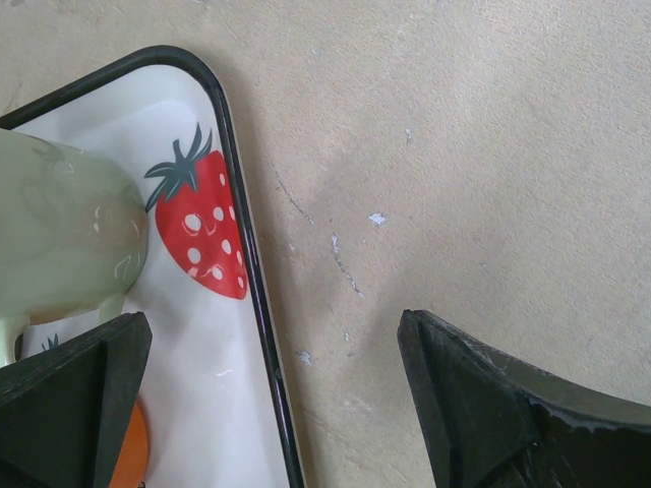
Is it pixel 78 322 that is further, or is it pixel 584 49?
pixel 78 322

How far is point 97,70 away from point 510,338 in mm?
230

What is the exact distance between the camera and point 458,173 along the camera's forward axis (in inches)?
7.06

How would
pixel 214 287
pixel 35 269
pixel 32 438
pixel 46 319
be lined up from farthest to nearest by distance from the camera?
pixel 214 287 > pixel 46 319 > pixel 35 269 > pixel 32 438

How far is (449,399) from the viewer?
0.111 meters

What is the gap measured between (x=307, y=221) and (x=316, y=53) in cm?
7.6

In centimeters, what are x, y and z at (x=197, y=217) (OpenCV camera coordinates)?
(-6.3, -1.3, 21.2)

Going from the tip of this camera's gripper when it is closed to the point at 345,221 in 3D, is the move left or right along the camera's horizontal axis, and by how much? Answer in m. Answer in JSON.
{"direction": "right", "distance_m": 0.025}

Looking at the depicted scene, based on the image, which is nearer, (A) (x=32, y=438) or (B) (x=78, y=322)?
(A) (x=32, y=438)

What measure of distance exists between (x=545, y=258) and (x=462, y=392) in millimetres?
90

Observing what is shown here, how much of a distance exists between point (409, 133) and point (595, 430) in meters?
0.145

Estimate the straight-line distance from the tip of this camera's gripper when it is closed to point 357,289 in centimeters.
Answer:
5.5

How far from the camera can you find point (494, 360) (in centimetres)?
9.9

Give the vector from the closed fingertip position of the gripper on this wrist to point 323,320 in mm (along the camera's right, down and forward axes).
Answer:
(16, 8, 49)

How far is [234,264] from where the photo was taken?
0.204 meters

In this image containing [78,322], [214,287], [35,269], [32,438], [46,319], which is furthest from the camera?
[78,322]

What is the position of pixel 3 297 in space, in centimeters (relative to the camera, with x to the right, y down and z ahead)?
(-11.5, 1.9, 14.7)

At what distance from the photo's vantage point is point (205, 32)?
215mm

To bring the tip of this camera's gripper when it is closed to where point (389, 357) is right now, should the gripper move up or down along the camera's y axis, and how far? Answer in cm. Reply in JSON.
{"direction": "down", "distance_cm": 2.2}

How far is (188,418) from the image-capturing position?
215 millimetres

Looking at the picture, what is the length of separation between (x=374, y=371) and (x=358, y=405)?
1.7 centimetres

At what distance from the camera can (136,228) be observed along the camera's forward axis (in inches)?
8.33

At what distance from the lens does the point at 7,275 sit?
145 mm

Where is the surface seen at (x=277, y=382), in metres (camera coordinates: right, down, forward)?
(-0.021, 0.059, 0.185)

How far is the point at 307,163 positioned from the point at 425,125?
53 mm

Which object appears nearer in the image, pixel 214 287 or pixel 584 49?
pixel 584 49

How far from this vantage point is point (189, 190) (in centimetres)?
21.3
